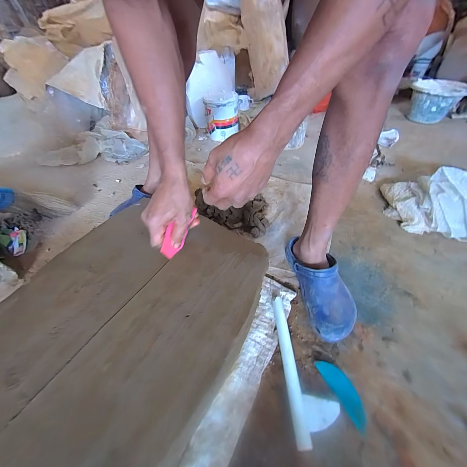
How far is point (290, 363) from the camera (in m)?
0.434
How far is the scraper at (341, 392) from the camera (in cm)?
41.0
